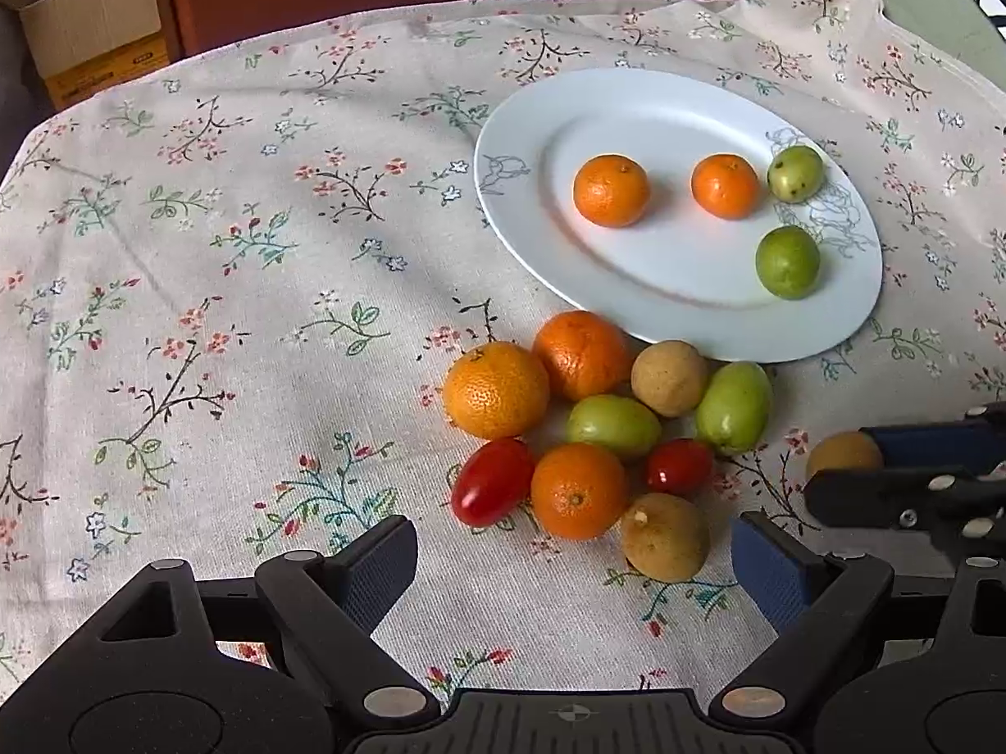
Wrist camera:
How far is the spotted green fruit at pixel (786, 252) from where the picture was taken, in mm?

About 240 millimetres.

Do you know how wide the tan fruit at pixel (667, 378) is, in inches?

About 1.0 inches.

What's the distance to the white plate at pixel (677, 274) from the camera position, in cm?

About 25.5 centimetres.

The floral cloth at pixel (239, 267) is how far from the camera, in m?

About 0.226 metres.

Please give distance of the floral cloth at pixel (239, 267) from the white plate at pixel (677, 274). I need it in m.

About 0.186 metres.

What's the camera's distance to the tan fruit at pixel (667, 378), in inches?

About 7.9 inches.

